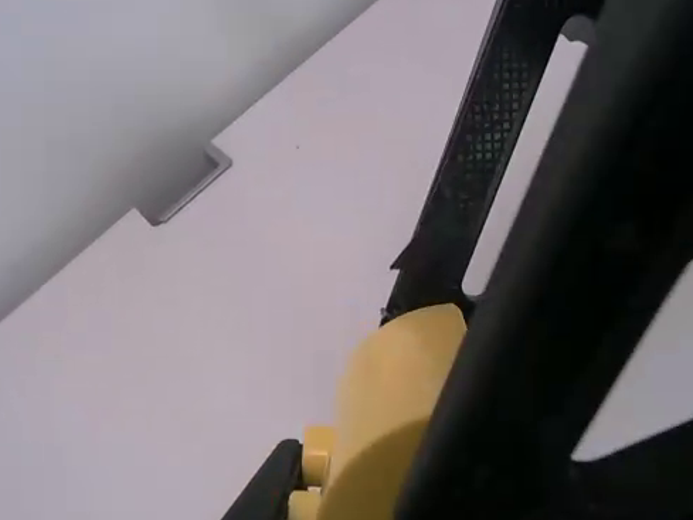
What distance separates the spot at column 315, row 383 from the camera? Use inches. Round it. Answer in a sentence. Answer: The distance from the camera to the spot at column 315, row 383 is 11 inches.
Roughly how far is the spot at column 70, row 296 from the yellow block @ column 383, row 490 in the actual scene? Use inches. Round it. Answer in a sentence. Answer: A string stretched from the spot at column 70, row 296 to the yellow block @ column 383, row 490 would measure 13 inches.
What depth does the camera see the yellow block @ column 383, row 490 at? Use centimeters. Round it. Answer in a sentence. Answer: The distance between the lens and the yellow block @ column 383, row 490 is 6 centimeters.
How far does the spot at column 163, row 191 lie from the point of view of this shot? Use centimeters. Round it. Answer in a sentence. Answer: The spot at column 163, row 191 sits 39 centimeters from the camera.
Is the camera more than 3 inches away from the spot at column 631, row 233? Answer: No.
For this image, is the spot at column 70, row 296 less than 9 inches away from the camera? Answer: No.
